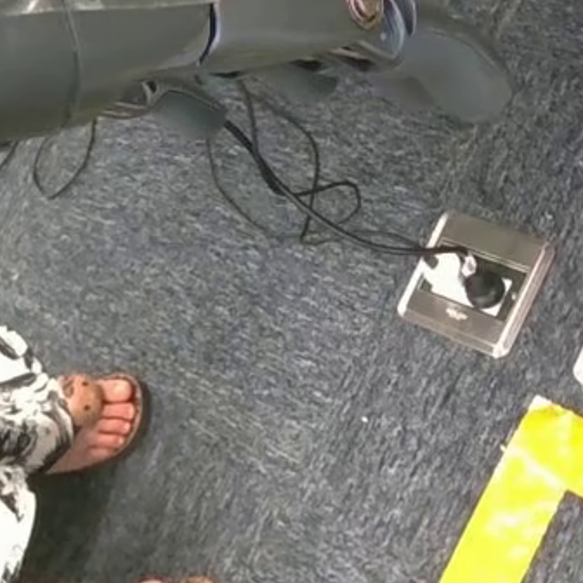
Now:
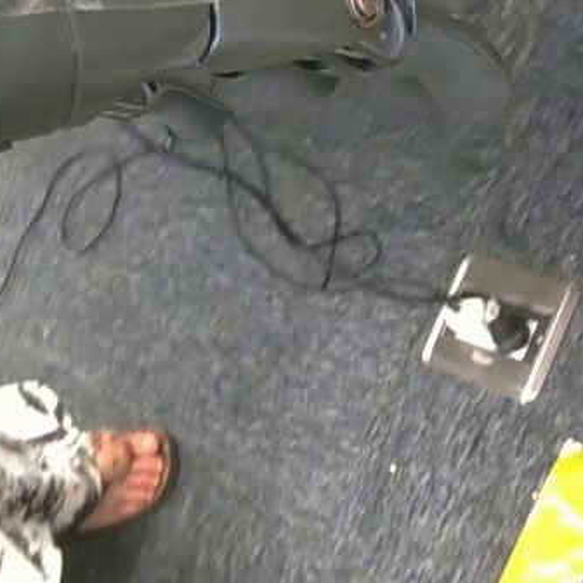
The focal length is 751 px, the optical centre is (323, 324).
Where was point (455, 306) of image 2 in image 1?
[432, 260]
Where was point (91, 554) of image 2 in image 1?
[59, 497]
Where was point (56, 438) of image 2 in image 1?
[25, 382]
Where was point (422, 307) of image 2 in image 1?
[399, 261]
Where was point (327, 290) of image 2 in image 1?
[304, 241]
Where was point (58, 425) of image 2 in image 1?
[27, 370]
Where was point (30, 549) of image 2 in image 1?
[3, 491]
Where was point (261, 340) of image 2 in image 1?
[236, 290]
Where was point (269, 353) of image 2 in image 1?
[244, 302]
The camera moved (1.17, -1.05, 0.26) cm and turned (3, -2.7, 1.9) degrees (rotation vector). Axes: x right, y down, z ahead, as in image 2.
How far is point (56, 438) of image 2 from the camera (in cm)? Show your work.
Same point in image 1: (25, 382)
Lens distortion: small
Without the rotation = (25, 382) rotated by (-3, 2.7, -1.9) degrees = (66, 430)
Parallax in x = 66 − 56 = 10 px
Pixels from centre = 66 − 323 = -257 px
Depth = (focal length × move right − pixels from centre × move ahead) ÷ parallax = (751 × 1.17 − (-257) × 0.26) ÷ 10 = (878.67 − (-66.82)) ÷ 10 = 945.49 ÷ 10 = 94.5 cm
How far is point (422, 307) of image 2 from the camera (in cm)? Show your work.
Same point in image 1: (399, 261)
Lens distortion: small
Without the rotation = (399, 261) rotated by (-3, 2.7, -1.9) degrees = (433, 297)
Parallax in x = 433 − 422 = 11 px
Pixels from centre = 433 − 323 = 110 px
Depth = (focal length × move right − pixels from centre × move ahead) ÷ parallax = (751 × 1.17 − 110 × 0.26) ÷ 11 = (878.67 − 28.6) ÷ 11 = 850.07 ÷ 11 = 77.3 cm
